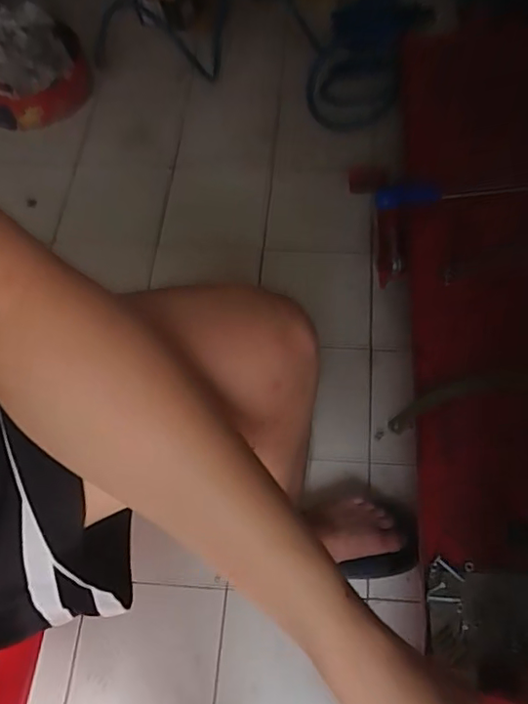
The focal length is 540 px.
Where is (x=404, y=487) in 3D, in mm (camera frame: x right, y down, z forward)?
(208, 201, 776)

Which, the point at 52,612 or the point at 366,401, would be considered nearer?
the point at 52,612

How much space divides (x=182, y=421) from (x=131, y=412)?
0.080 feet

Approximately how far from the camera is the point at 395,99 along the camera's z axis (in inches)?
41.07

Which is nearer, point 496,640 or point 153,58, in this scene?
point 496,640

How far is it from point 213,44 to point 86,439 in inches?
45.92

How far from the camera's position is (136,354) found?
0.267 meters

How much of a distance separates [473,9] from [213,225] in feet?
1.820

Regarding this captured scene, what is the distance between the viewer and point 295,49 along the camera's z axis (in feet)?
3.884

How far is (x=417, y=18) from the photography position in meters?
1.045

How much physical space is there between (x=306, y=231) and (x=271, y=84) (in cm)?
37.3

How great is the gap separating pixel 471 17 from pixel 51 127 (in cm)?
80.3

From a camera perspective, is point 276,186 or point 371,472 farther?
point 276,186

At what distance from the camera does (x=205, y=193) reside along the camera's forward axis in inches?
43.36

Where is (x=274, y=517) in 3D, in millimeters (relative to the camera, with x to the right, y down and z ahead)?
(5, 79, 251)

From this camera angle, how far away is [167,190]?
3.580ft

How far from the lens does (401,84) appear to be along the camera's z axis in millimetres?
1031

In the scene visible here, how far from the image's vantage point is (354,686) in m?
0.224

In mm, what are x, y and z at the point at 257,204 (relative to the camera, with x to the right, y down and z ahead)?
(-11, -281, 1090)

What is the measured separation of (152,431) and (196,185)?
3.005 feet

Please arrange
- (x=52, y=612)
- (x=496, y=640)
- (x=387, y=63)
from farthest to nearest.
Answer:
(x=387, y=63) → (x=496, y=640) → (x=52, y=612)

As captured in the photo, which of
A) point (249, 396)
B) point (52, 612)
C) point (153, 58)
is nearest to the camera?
point (249, 396)

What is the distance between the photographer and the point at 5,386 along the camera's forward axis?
0.871 feet
